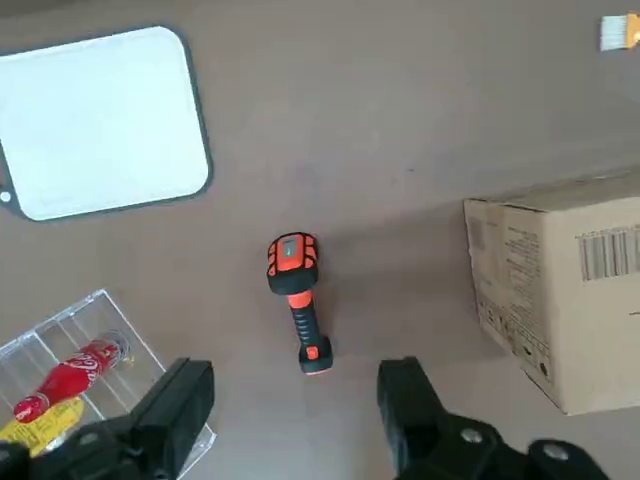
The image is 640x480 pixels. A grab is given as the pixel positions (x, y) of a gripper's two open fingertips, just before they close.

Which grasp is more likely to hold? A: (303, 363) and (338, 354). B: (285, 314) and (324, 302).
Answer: B

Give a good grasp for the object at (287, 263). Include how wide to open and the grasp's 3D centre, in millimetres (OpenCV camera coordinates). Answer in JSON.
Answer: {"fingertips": [[286, 311], [322, 301]], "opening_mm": 53, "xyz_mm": [-27, 88, 549]}

